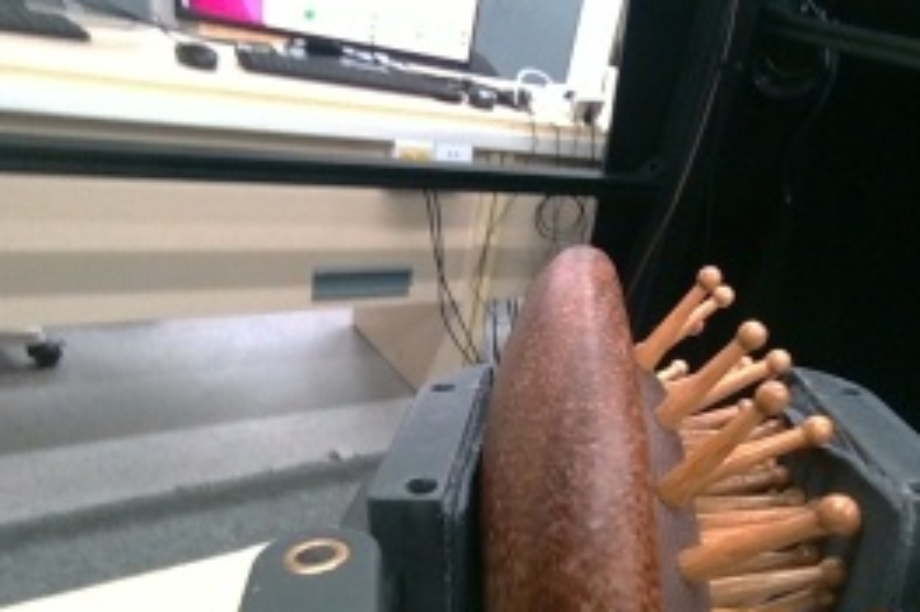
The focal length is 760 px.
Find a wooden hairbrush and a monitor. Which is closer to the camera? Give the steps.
Wooden hairbrush: at (603, 484), depth ≈ 7.4 cm
Monitor: at (397, 8), depth ≈ 162.1 cm
Compare the depths: 7.4 < 162.1
Closer: wooden hairbrush
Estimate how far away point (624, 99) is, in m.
1.362
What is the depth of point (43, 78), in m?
1.063
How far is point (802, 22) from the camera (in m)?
1.272
